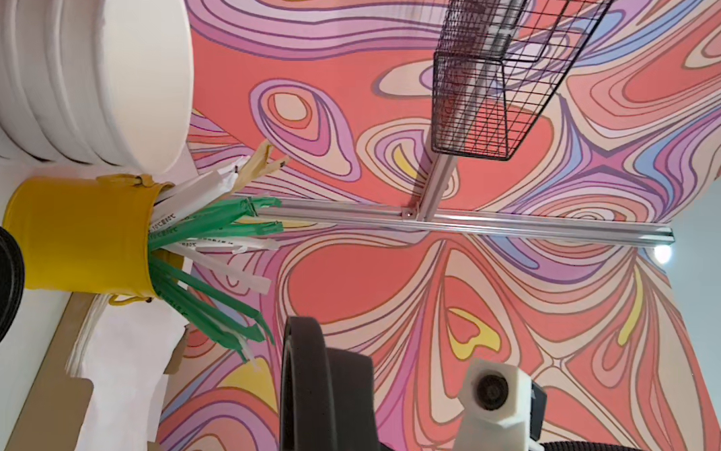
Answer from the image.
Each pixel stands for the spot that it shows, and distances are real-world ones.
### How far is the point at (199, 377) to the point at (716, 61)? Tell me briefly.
About 91.3 cm.

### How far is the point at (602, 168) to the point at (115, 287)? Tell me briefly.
About 82.2 cm.

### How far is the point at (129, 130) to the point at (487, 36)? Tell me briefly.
About 52.4 cm.

